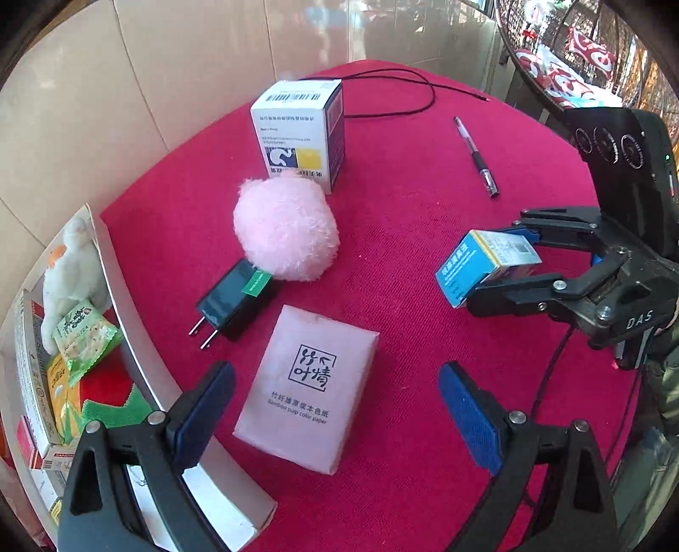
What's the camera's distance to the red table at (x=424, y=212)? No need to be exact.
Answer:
The depth is 19 cm.
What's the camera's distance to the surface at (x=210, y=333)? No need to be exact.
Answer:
The depth is 15 cm.
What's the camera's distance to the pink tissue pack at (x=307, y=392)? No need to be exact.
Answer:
The depth is 11 cm.
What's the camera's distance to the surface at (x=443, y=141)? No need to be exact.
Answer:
The depth is 24 cm.
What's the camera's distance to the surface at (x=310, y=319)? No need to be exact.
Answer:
The depth is 13 cm.
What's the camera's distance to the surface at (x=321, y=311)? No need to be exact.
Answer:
The depth is 16 cm.
